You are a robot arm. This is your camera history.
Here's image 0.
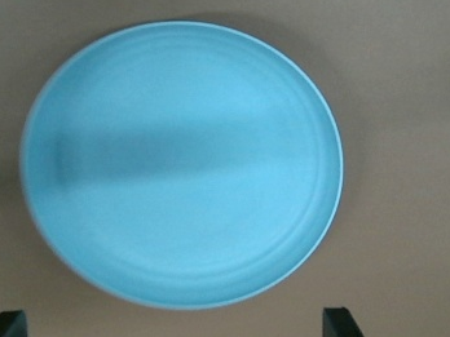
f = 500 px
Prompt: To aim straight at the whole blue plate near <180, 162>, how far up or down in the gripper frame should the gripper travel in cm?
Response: up by 2.2 centimeters

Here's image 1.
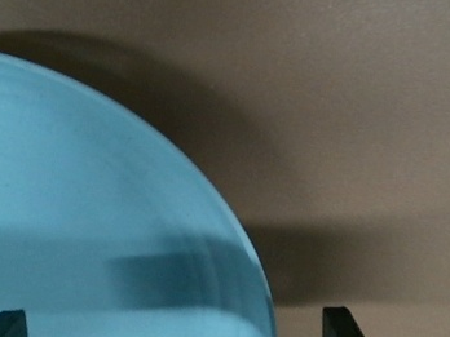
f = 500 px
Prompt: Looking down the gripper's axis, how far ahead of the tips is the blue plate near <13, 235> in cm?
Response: 1.0 centimeters

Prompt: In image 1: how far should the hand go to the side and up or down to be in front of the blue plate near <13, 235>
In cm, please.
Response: left by 5.6 centimeters, up by 2.4 centimeters

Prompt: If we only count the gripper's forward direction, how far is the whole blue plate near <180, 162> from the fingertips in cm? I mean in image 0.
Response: 17.1 centimeters

